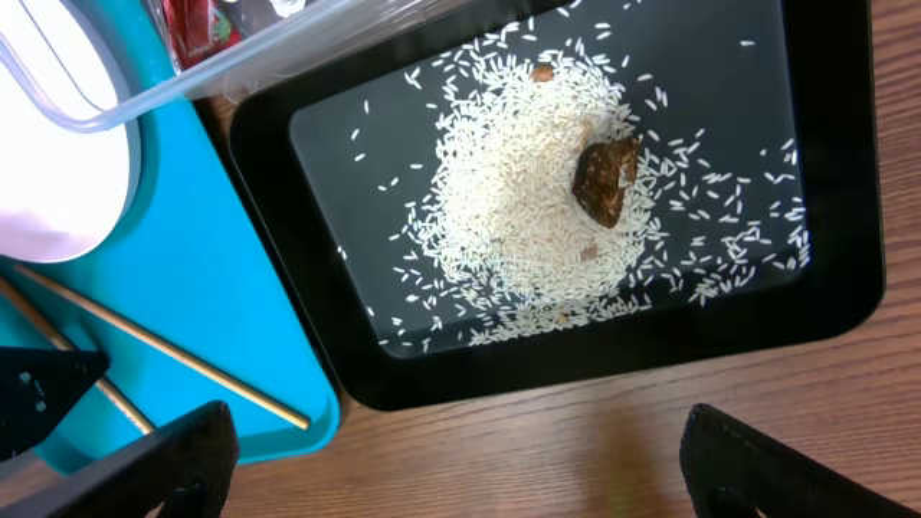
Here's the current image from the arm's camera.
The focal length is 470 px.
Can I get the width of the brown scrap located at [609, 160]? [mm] 26 mm
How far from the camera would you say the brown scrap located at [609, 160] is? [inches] 8.5 in
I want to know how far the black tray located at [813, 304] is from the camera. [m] 0.234 m
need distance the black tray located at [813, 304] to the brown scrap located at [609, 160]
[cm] 13.0 cm
